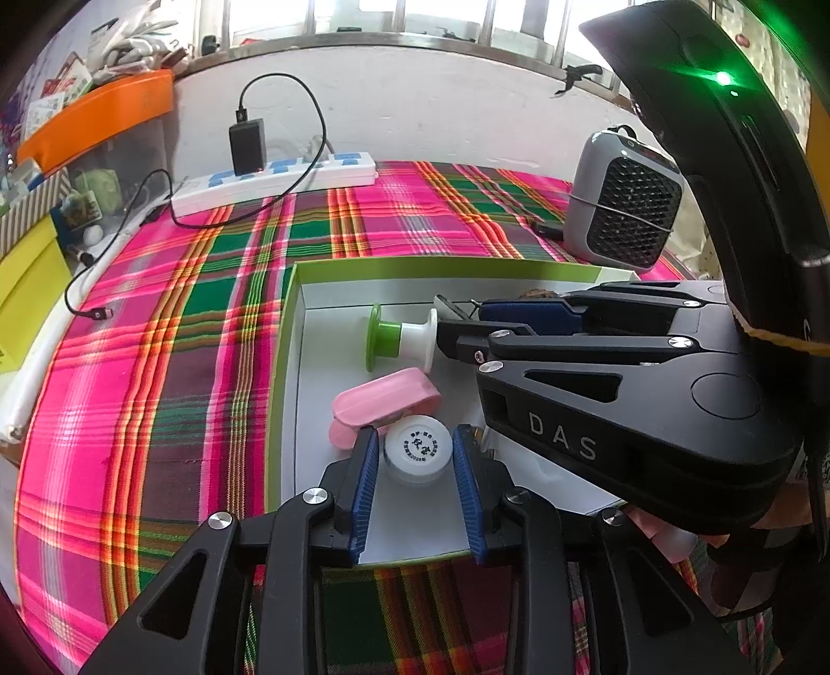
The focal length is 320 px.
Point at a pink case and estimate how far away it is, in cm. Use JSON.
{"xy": [384, 403], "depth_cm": 12.3}
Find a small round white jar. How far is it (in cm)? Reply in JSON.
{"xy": [415, 449], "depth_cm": 11.4}
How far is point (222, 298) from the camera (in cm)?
18.8
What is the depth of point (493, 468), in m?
0.09
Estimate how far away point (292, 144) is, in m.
0.40
